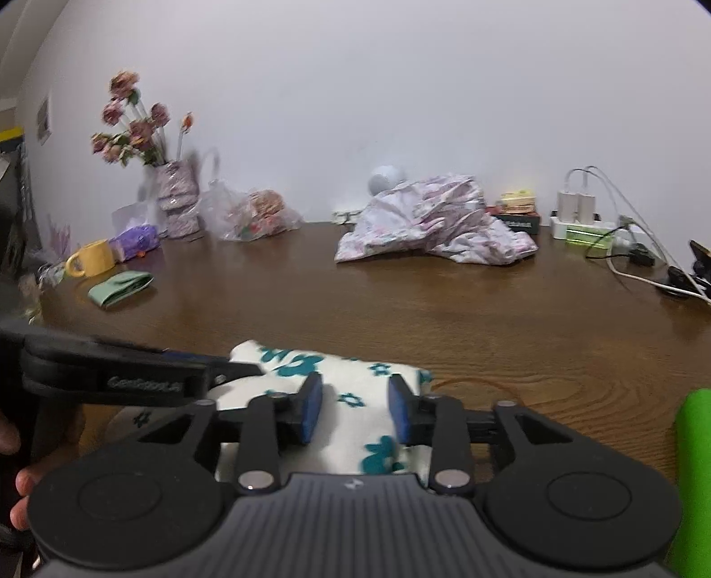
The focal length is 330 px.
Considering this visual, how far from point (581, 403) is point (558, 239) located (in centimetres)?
44.9

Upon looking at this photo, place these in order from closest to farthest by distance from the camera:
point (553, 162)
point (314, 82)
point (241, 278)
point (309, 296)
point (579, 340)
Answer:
point (579, 340)
point (309, 296)
point (241, 278)
point (553, 162)
point (314, 82)

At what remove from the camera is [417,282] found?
1.369ft

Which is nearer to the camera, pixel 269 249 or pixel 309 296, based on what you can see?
pixel 309 296

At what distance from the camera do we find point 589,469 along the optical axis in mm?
49

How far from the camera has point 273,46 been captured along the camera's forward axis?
706 millimetres

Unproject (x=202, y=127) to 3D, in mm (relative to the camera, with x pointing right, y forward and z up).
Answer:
(-480, 897, 511)

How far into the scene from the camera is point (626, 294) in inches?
12.70

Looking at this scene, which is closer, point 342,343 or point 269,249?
point 342,343

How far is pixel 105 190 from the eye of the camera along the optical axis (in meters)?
1.274

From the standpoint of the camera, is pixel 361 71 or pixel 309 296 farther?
pixel 361 71

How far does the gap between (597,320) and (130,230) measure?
1040 millimetres

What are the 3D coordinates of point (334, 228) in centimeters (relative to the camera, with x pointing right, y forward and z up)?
(-4.8, 75.1, 13.5)

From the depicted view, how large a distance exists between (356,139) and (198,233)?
1.834 feet

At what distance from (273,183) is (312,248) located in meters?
0.369

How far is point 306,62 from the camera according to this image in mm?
699

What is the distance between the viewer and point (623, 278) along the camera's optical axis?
366mm

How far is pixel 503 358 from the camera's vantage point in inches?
9.99

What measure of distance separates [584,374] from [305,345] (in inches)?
9.65

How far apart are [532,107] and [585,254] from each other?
330 mm

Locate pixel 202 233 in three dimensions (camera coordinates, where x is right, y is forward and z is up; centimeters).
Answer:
(-45.5, 92.1, 16.7)

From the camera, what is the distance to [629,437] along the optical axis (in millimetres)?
148

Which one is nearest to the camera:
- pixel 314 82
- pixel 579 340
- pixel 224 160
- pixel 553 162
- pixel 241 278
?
pixel 579 340
